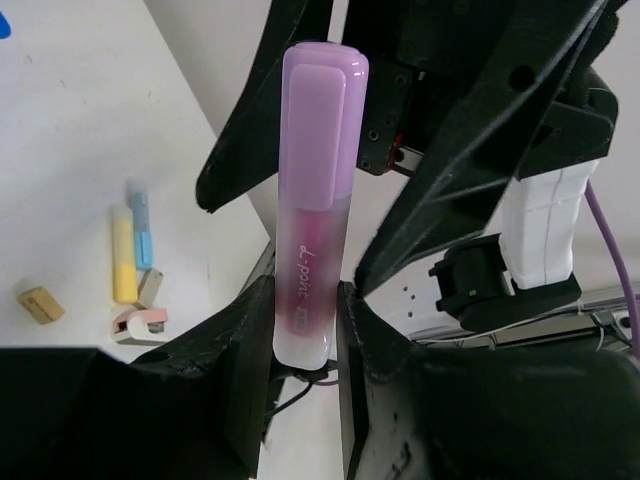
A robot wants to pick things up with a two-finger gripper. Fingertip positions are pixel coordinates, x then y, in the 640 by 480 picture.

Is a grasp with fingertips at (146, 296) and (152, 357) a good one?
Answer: Yes

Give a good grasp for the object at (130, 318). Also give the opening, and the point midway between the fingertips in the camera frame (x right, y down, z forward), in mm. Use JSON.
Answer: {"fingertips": [[135, 303], [140, 355]], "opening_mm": 59, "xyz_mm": [-206, 96, 440]}

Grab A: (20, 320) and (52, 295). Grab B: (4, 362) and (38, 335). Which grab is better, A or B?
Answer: A

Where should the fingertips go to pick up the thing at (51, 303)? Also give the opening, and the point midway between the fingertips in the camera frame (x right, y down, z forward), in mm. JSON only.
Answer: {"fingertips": [[8, 274], [64, 336]], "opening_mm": 73, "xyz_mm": [-253, 57, 348]}

